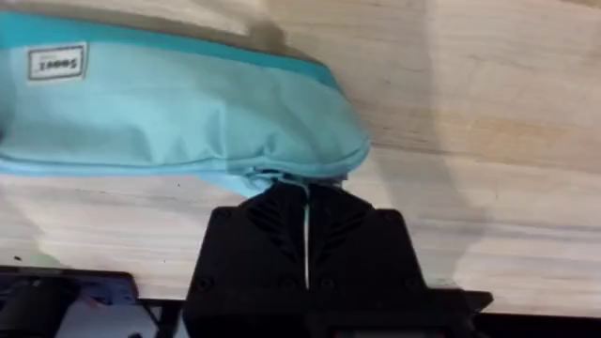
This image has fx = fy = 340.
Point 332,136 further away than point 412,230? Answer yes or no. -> no
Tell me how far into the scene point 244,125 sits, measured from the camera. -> The camera is 18.8 cm from point 244,125.
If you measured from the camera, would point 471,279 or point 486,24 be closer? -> That would be point 486,24.
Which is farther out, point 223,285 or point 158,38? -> Point 158,38 is deeper.
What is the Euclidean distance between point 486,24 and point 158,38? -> 20.6 cm or so.
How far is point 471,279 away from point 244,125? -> Around 42.3 cm, point to point.
